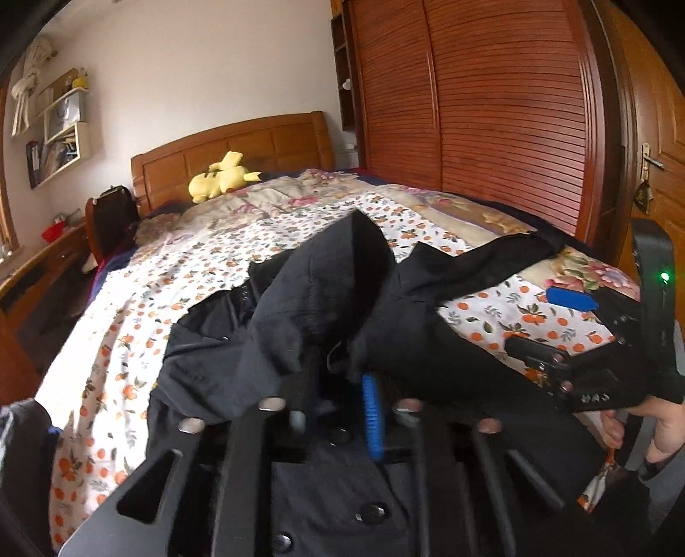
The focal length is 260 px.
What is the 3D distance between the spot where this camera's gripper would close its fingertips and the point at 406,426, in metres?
0.06

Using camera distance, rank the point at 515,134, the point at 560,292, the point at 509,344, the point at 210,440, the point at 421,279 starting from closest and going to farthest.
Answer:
the point at 210,440 < the point at 509,344 < the point at 560,292 < the point at 421,279 < the point at 515,134

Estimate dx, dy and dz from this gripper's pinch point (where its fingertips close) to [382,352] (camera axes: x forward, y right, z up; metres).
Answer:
(0.220, 0.058, -0.053)

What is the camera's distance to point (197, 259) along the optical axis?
0.76 metres

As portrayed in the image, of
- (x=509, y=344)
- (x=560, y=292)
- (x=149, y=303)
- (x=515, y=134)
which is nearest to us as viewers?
(x=509, y=344)

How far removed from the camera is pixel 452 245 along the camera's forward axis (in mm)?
598

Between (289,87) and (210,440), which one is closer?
(210,440)

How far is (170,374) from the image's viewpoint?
0.32 metres

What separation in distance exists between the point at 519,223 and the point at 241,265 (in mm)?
804

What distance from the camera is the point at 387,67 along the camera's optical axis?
3.410 feet

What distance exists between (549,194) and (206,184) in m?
1.70

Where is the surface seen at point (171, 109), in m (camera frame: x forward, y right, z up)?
(1.246, -1.192, 1.261)

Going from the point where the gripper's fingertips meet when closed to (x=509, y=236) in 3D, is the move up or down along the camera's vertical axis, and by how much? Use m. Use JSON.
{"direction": "up", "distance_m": 0.161}

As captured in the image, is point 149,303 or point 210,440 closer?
point 210,440

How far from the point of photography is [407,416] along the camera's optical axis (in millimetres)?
74

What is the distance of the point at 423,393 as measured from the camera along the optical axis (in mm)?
273

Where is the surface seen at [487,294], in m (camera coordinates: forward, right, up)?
(0.445, 0.279, -0.011)

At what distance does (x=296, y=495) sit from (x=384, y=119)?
1.61 meters

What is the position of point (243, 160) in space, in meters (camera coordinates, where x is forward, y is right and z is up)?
(1.562, -0.663, 0.875)

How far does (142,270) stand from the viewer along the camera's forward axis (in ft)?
2.53

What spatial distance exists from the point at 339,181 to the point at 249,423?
5.031ft

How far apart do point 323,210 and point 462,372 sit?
873mm

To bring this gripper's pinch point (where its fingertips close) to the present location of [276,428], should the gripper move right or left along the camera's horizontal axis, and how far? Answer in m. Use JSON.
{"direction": "left", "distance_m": 0.020}

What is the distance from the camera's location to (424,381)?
28.9 centimetres

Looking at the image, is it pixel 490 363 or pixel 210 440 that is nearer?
pixel 210 440

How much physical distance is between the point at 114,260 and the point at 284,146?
1.33 meters

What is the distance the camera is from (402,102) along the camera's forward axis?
107.1 cm
